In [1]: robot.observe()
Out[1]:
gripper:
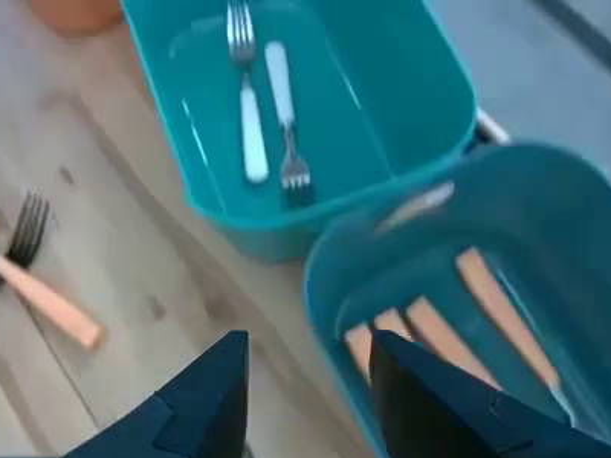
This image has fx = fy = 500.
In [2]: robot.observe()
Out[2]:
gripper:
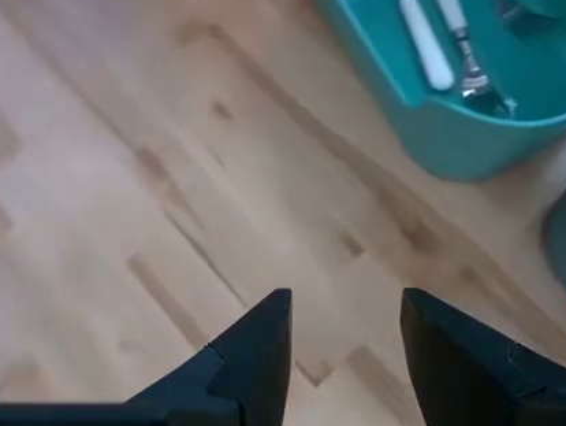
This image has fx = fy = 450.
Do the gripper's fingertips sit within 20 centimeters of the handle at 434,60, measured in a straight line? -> No.
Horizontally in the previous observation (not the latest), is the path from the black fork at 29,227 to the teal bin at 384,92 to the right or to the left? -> Right.
